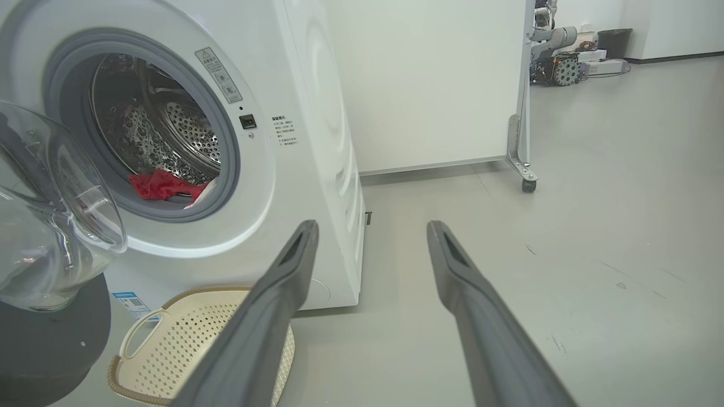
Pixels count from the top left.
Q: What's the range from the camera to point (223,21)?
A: It's roughly 12.9 inches from the lens.
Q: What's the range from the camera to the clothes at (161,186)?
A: It's roughly 21.8 inches from the lens.
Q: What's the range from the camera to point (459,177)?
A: It's roughly 42.8 inches from the lens.
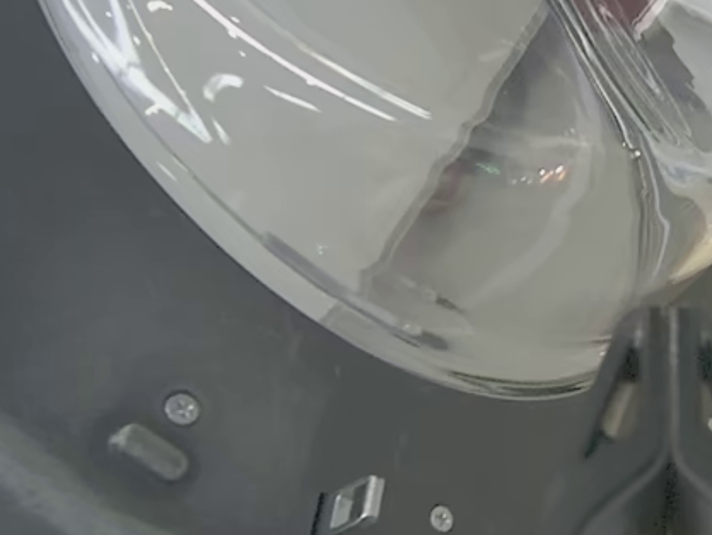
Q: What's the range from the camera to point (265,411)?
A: It's roughly 8.1 inches from the lens.
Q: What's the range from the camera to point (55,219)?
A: It's roughly 8.0 inches from the lens.
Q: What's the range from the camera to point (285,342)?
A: It's roughly 8.4 inches from the lens.
